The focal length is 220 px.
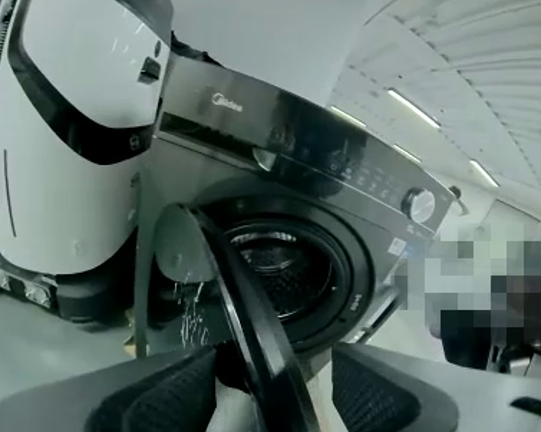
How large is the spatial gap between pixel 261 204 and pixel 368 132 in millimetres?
213

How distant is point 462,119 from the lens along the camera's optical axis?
9.313 feet

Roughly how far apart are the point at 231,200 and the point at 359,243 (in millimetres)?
255

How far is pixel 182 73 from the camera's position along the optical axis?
294mm

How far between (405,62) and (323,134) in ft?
11.502

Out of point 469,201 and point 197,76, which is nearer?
point 197,76

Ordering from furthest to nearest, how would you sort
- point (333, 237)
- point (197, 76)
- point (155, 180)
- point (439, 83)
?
point (439, 83) > point (333, 237) > point (155, 180) > point (197, 76)

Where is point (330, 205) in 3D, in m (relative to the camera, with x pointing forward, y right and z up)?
(0.367, 0.104, 0.018)

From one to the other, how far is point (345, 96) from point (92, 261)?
5781 millimetres

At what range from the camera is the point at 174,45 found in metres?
0.944

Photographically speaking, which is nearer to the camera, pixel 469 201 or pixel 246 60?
pixel 246 60

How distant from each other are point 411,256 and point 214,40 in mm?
1841

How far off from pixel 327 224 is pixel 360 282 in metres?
0.176

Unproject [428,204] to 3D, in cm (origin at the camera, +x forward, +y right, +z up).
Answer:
(36.8, 30.6, 2.8)

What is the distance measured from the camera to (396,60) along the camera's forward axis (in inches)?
101.49

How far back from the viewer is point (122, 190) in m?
0.643

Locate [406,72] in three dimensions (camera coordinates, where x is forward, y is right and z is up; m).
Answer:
(2.688, 2.033, 2.231)

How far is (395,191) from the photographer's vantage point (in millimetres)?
366

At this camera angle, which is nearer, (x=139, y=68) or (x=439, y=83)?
(x=139, y=68)

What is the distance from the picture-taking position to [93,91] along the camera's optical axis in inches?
15.74

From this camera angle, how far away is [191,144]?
1.079ft

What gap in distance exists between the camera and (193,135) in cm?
32.4

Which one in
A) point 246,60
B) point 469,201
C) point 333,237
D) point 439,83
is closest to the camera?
point 333,237
